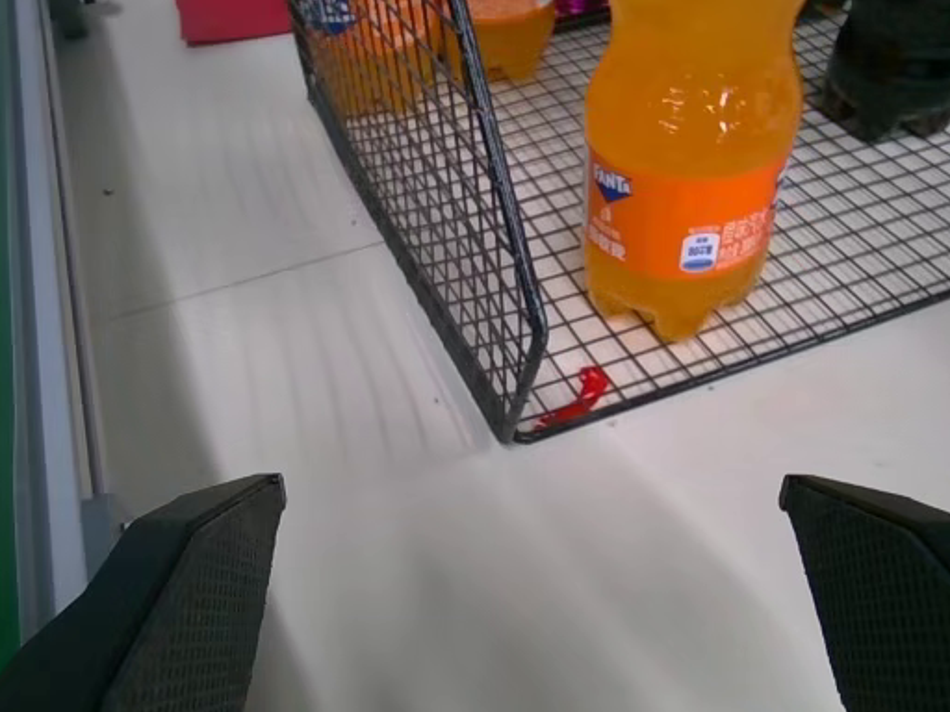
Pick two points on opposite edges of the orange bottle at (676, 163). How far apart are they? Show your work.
Physical span ≈ 5.6 cm
Opposite edges: (586, 159), (784, 168)
Span in pixels = √((784 − 586)² + (168 − 159)²) = 198 px
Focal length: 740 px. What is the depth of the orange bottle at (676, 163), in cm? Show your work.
Depth = focal length × physical span / span in pixels = 740 × 5.6 / 198 = 20.9 cm
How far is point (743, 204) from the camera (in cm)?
21.1
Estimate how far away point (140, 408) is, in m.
0.25
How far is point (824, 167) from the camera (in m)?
0.32
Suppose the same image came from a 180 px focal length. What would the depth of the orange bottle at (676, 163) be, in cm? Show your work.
Depth = focal length × physical span / span in pixels = 180 × 5.6 / 198 = 5.1 cm
